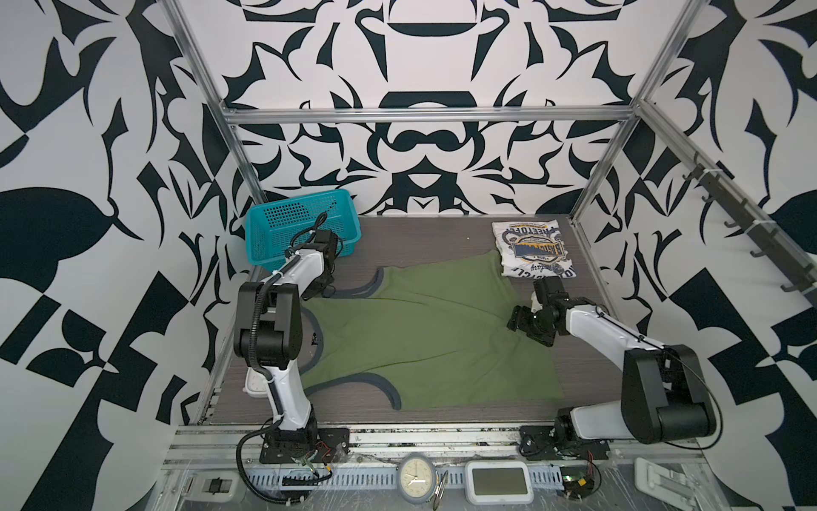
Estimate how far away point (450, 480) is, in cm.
71.3
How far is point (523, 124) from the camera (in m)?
1.000
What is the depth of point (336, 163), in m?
1.101
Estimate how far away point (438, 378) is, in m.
0.848
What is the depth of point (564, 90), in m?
0.919
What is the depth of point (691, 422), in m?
0.432
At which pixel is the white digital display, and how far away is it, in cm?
(499, 483), 67.0 cm
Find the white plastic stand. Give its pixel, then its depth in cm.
(657, 480), 68.9 cm
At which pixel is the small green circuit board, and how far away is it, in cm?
(580, 479), 71.5 cm
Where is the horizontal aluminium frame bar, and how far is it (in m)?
(478, 114), 0.953 m
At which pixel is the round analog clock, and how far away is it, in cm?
(415, 473), 68.0 cm
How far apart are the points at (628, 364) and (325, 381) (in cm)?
67.8
